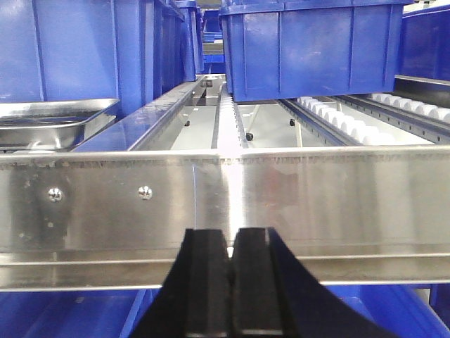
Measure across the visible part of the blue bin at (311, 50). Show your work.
Physical size ≈ 33.6 cm
Opposite edges: (224, 50), (397, 50)
Size in the image = 397 − 224 = 173 px
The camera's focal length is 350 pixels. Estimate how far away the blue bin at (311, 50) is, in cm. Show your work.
Distance = focal length × physical size ÷ size in the image = 350 × 33.6 ÷ 173 = 68.0 cm
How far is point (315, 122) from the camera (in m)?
0.556
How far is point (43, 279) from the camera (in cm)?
24.0
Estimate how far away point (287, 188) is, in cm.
22.4
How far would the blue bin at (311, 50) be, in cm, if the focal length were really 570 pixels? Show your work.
Distance = focal length × physical size ÷ size in the image = 570 × 33.6 ÷ 173 = 110.7 cm
